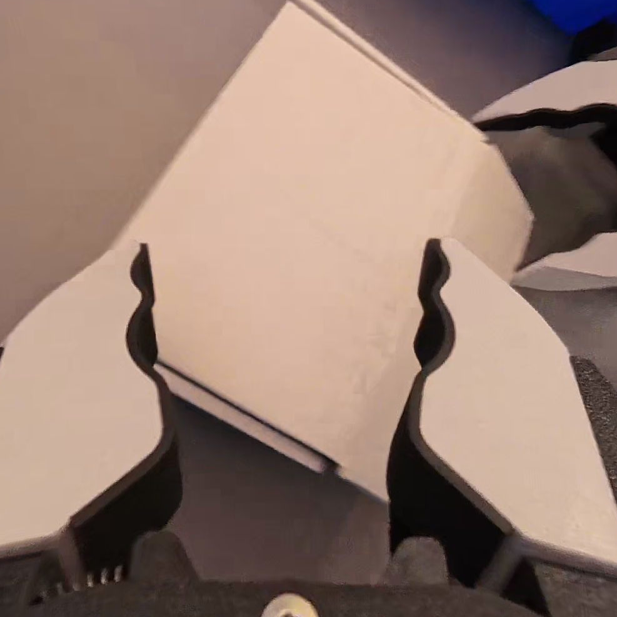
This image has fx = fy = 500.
* **measured depth of the spot at pixel x=112, y=99:** 22.0 centimeters
* **the spot at pixel x=205, y=197 distance to camera:** 17.5 centimeters
* **the spot at pixel x=307, y=42 camera depth:** 19.3 centimeters
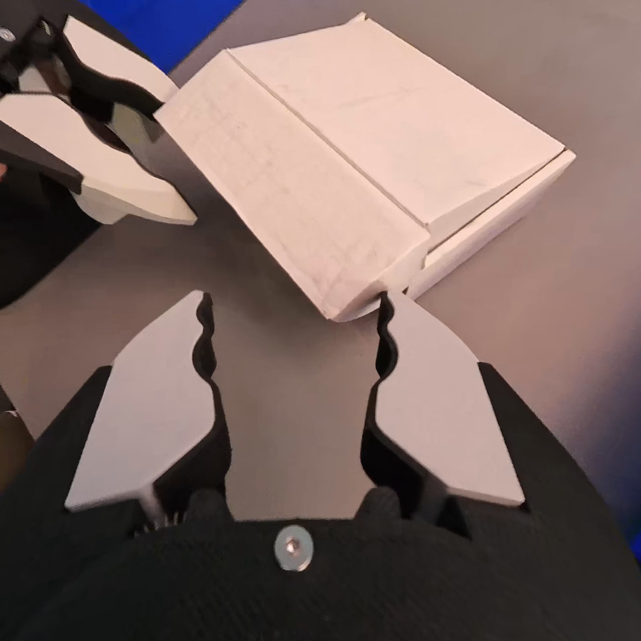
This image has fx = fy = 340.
* **measured depth of the spot at pixel x=413, y=234:** 13.0 centimeters
* **the spot at pixel x=277, y=382 distance to camera:** 21.0 centimeters
* **the spot at pixel x=275, y=46 camera depth:** 17.9 centimeters
